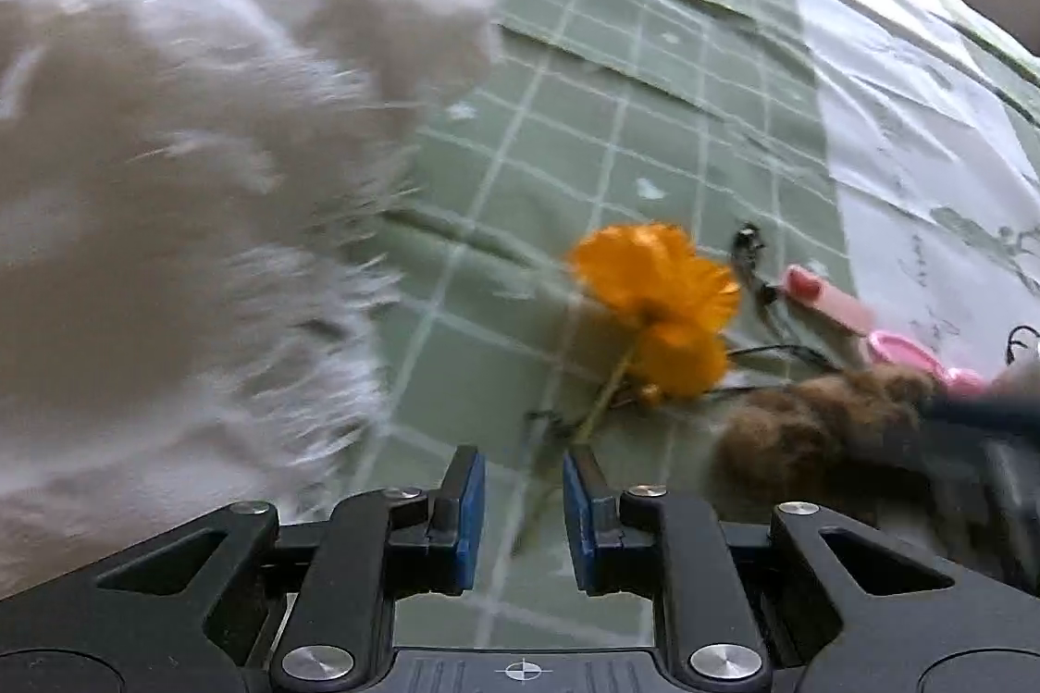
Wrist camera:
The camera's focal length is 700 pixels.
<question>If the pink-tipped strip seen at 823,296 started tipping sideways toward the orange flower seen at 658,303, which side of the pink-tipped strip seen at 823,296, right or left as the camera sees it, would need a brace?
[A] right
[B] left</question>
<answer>B</answer>
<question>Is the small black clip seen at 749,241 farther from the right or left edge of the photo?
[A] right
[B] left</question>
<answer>B</answer>
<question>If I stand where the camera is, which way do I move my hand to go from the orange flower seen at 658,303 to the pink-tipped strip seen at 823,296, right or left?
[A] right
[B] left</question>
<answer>A</answer>
